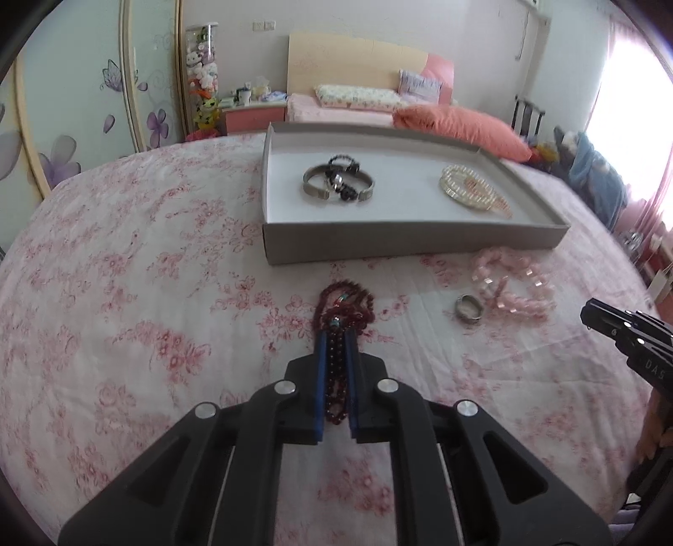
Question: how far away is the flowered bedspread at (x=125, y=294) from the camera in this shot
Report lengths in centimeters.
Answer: ~13.6 centimetres.

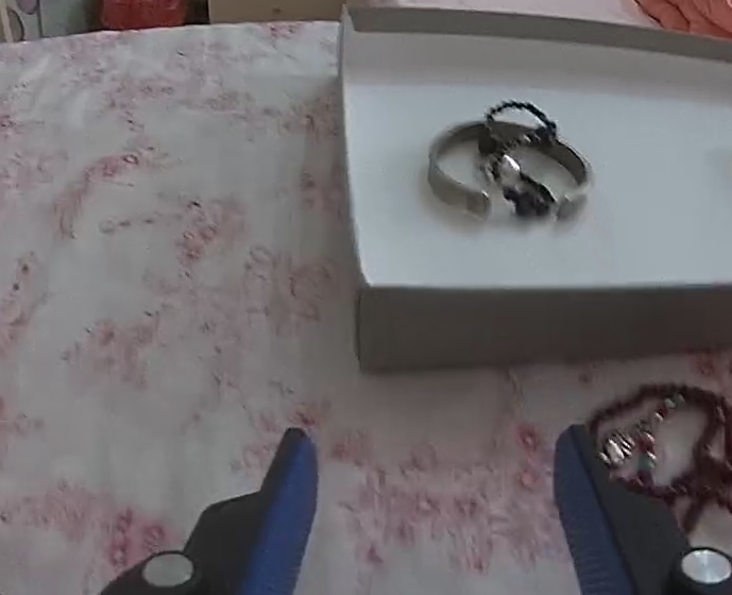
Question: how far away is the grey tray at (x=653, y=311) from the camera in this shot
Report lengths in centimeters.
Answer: ~17.8 centimetres.

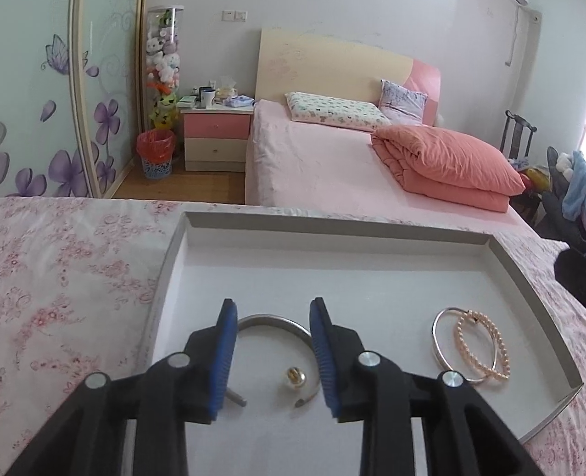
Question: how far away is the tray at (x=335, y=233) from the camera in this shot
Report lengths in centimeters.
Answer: ~23.6 centimetres.

